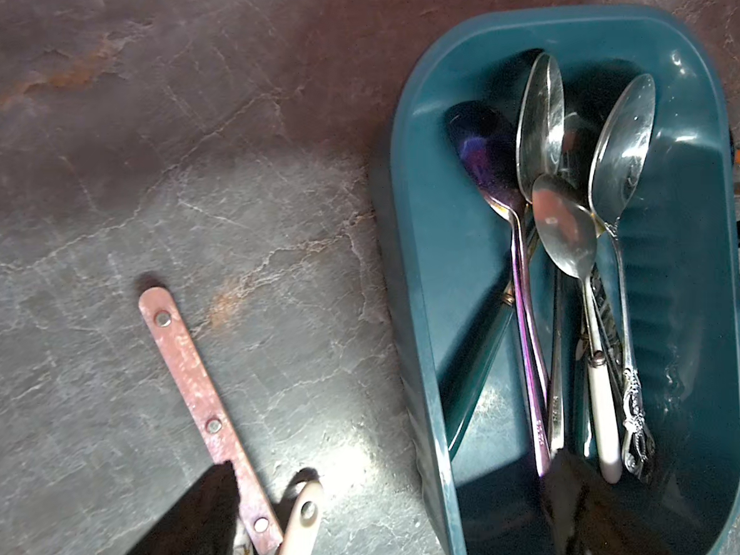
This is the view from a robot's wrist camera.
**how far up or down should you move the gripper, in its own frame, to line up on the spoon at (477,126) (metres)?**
up: 0.042

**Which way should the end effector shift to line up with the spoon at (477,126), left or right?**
right

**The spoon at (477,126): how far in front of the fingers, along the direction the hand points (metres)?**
0.147

